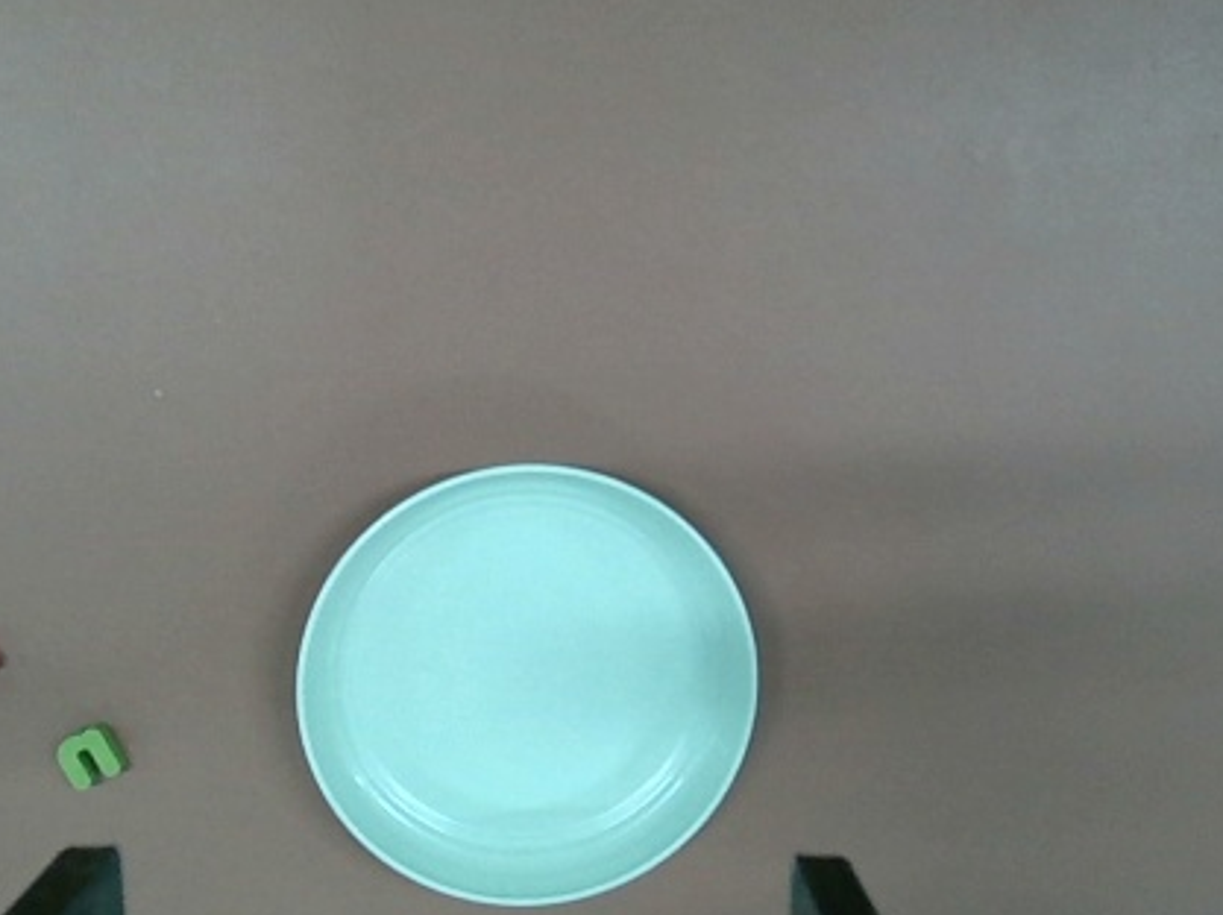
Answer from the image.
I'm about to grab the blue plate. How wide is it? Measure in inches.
I'd put it at 7.7 inches.
